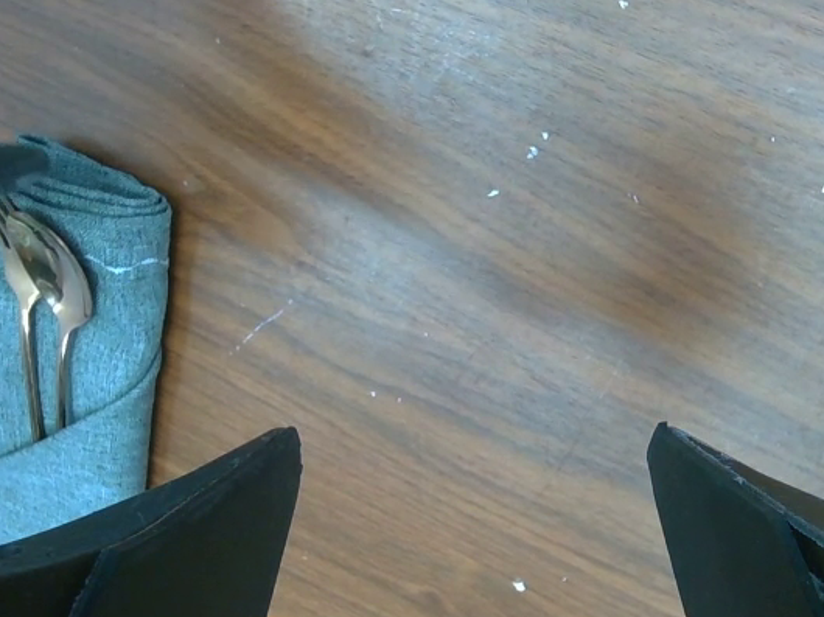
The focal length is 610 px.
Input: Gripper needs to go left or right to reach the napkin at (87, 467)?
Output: left
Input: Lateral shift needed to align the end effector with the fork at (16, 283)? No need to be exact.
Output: left: 8 inches
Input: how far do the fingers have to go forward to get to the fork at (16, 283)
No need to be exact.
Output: 5 inches
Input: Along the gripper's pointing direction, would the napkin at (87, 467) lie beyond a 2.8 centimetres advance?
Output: yes
